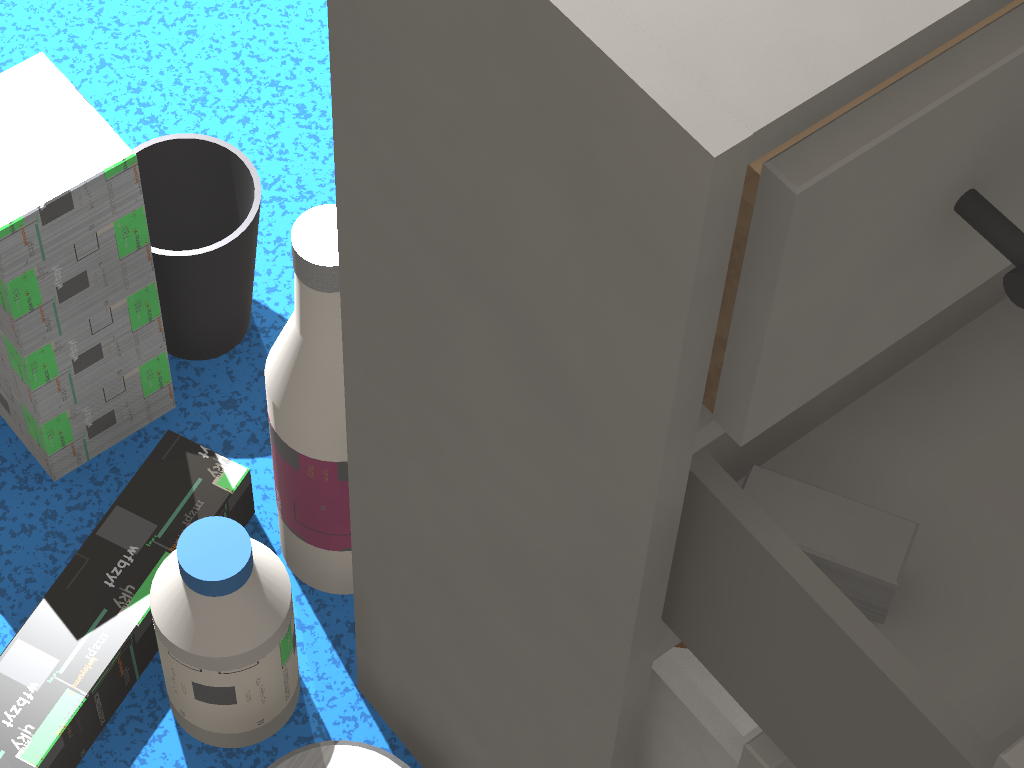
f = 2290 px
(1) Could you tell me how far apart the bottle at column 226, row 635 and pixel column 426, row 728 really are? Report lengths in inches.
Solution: 3.9
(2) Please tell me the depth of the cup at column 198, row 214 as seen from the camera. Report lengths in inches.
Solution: 43.7
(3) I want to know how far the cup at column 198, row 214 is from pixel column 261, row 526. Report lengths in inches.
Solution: 6.2
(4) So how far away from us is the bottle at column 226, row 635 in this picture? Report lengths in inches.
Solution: 36.7
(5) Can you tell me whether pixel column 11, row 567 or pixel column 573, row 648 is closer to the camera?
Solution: pixel column 573, row 648
